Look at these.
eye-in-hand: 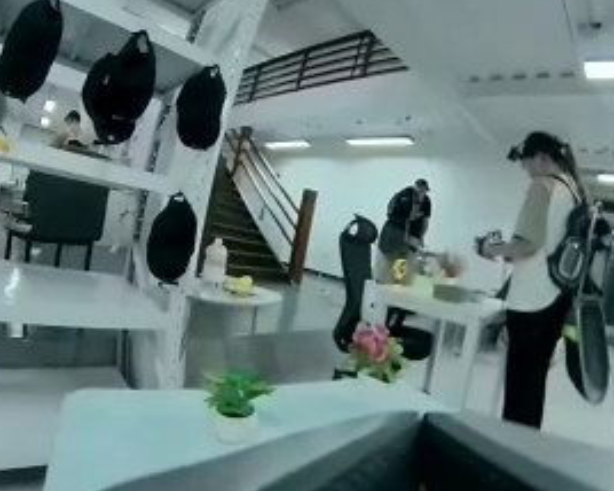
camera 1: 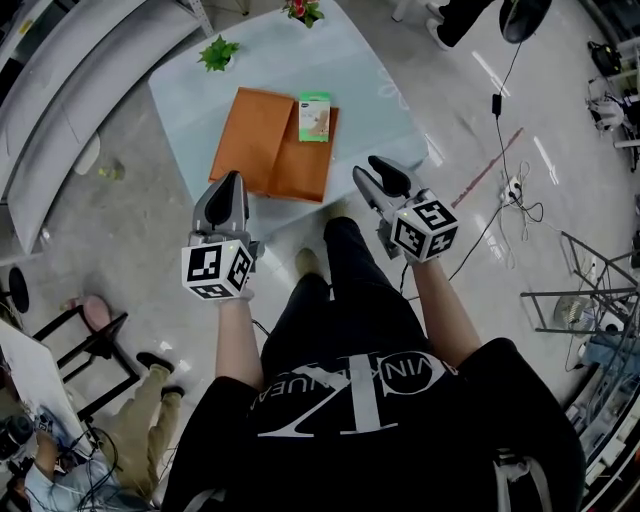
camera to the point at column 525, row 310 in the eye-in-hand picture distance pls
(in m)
1.24 m
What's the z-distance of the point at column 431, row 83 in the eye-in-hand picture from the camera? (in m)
2.93 m
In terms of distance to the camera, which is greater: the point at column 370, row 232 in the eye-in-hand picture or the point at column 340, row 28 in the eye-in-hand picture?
The point at column 340, row 28 in the eye-in-hand picture
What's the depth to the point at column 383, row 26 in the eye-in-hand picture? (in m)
2.36 m
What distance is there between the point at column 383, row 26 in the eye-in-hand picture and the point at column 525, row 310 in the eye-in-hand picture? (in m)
2.30 m
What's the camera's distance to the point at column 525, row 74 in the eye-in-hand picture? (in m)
2.61 m
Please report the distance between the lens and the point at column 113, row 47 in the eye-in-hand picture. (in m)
1.06 m
